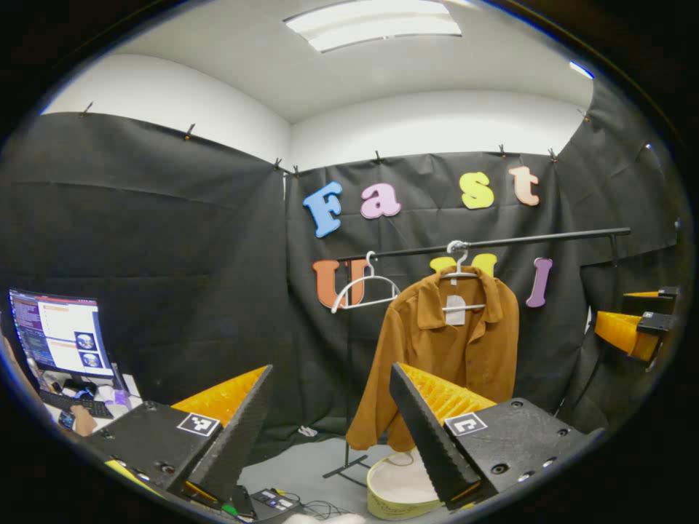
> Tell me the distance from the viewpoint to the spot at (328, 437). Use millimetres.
The depth is 1116 mm.
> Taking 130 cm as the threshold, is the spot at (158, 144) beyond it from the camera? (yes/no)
no
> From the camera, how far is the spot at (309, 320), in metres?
Somewhere near 1.291 m.
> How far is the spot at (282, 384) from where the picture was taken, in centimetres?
113.4 cm or so.
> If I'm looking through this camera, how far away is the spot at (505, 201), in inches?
It's about 39.3 in away.
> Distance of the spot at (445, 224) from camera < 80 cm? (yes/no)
no
